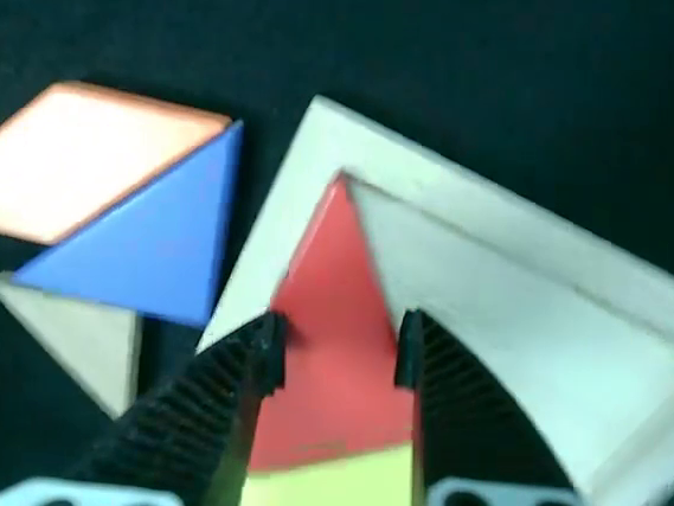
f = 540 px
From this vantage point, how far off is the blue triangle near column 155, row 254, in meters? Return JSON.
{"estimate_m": 0.123}
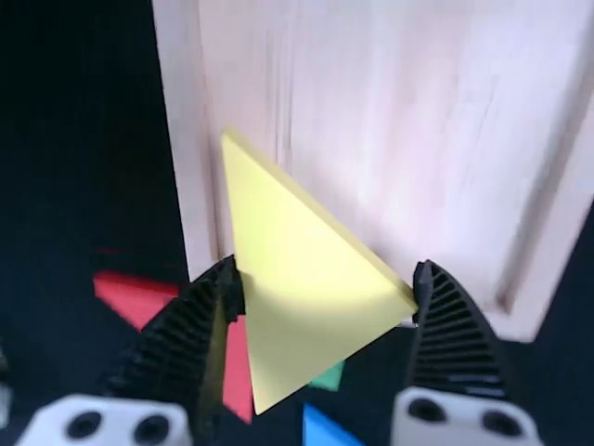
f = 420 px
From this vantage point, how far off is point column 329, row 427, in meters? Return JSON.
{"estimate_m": 0.201}
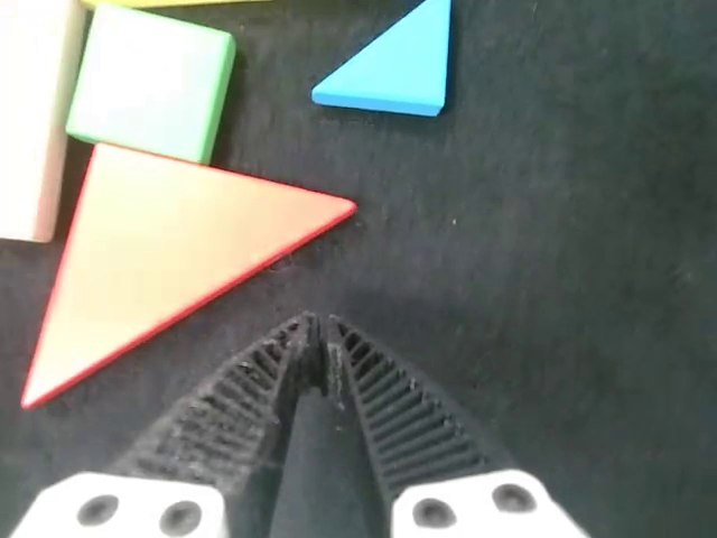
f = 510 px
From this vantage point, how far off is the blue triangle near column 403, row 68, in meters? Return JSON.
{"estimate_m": 0.130}
